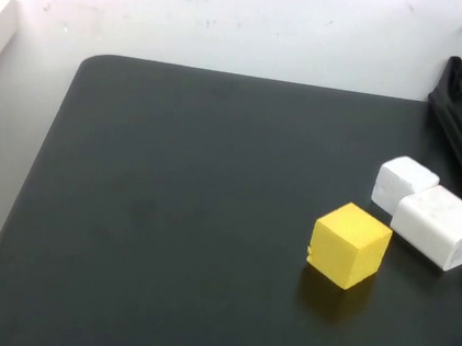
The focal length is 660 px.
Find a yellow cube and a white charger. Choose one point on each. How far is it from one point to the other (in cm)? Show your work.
Yellow cube: at (348, 241), depth ≈ 42.1 cm
White charger: at (450, 232), depth ≈ 45.6 cm
Difference in the image plane ≈ 7.6 cm
Depth difference = 45.6 − 42.1 = 3.5 cm
Distance = √(difference in the image plane² + depth difference²) = √(7.6² + 3.5²) = 8.4 cm
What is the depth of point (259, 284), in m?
0.43
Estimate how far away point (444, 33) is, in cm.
66.9
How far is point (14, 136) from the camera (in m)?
0.75
